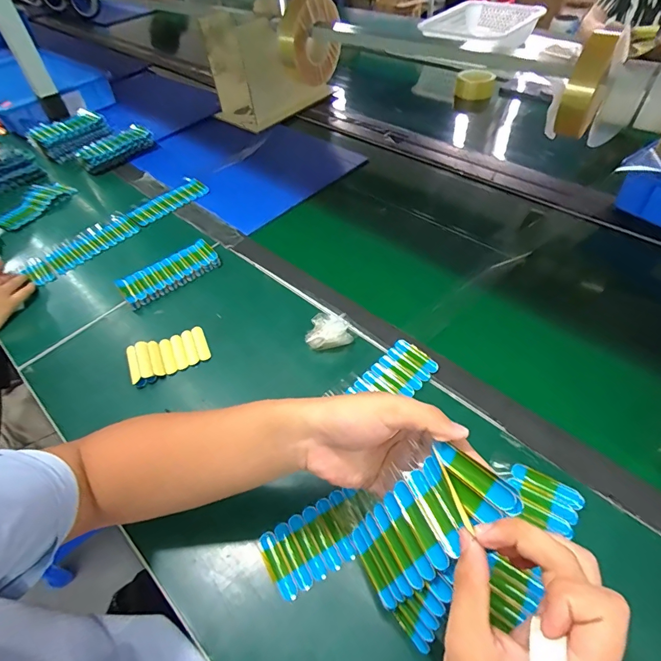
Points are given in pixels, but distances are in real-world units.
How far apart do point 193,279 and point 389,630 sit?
0.524 m

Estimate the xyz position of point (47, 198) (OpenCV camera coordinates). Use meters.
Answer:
(-0.550, -0.257, 0.781)

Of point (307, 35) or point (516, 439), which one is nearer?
point (516, 439)

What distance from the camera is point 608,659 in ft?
0.605

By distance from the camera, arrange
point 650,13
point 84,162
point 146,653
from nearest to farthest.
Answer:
point 146,653
point 84,162
point 650,13

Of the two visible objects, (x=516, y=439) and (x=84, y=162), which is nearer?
(x=516, y=439)

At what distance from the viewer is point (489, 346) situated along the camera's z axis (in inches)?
22.35

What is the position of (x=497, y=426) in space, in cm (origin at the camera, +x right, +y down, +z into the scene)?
(18.9, 10.9, 45.5)

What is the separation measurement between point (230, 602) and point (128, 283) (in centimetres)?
47.1

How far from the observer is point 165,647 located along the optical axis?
1.341 feet

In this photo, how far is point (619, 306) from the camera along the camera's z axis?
2.481ft

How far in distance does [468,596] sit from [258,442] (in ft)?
0.572

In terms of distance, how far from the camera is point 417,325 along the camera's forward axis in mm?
580

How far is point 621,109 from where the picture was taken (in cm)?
61.8

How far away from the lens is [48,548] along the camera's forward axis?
0.312m

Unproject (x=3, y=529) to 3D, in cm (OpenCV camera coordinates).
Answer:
(-21.5, 13.1, 26.5)

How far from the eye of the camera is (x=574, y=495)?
0.394 m

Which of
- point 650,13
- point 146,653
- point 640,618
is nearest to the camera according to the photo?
point 640,618

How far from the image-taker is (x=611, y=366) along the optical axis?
55.4 centimetres

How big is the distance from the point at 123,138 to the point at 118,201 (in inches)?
5.83

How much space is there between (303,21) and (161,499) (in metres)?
0.919

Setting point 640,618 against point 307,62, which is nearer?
point 640,618

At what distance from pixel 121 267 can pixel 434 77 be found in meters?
1.179
